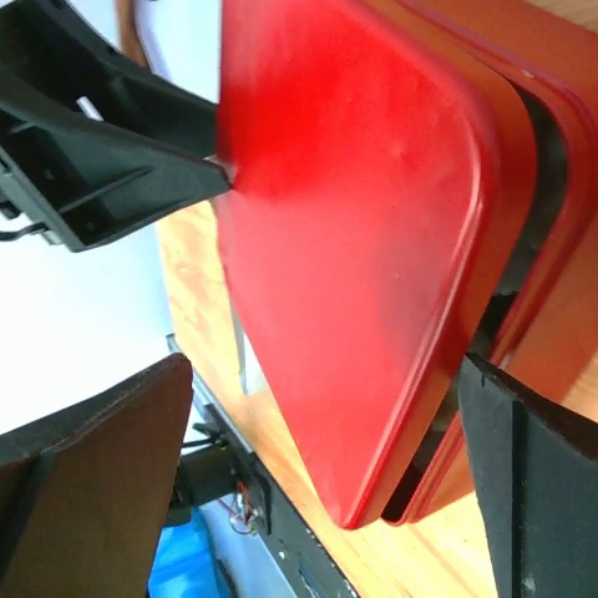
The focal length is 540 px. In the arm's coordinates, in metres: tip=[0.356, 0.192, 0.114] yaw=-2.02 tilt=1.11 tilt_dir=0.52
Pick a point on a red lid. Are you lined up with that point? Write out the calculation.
Red lid: at (379, 142)
Spot straight below the gripper: (375, 352)
Error right in the picture ≈ 0.000 m
Error up in the picture ≈ 0.059 m
Picture right, in the arm's axes = (cos(yaw), sin(yaw)) = (cos(-2.02), sin(-2.02)) = (-0.434, -0.901)
Picture up, in the arm's axes = (-sin(yaw), cos(yaw)) = (0.901, -0.434)
Move = error right × picture right + error up × picture up = 0.000 × (-0.434, -0.901) + 0.059 × (0.901, -0.434) = (0.053, -0.026) m
New position = tip + move = (0.356, 0.192) + (0.053, -0.026) = (0.409, 0.166) m
Distance to move = √(0.053² + (-0.026)²) = 0.059 m
Lined up (within 0.02 m)? 0.059 ≥ 0.02, so no
